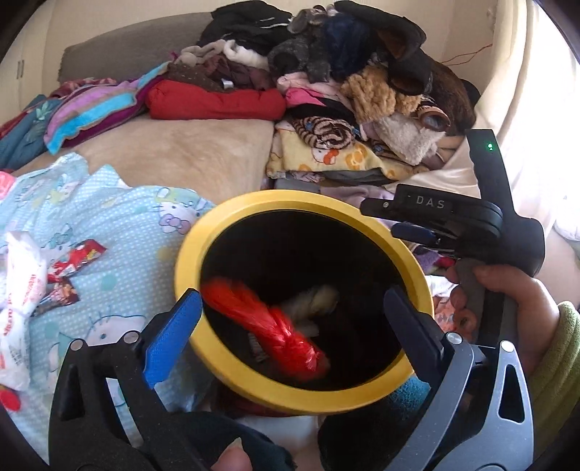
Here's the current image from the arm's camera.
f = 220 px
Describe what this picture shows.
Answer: Hands hold black gripper devices around a round, yellow-rimmed dark opening with a blurry red item in it, beside a cartoon-print cloth and a big pile of clothes.
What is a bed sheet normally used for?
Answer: It covers a mattress so that people can sleep on a clean, comfortable surface.
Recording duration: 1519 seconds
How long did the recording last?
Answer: 1519 seconds
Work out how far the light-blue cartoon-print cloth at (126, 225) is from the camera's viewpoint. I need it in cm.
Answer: 22.2
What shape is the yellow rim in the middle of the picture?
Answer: Round, like a ring
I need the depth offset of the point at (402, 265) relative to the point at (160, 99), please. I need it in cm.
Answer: -30.3
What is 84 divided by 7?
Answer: 12
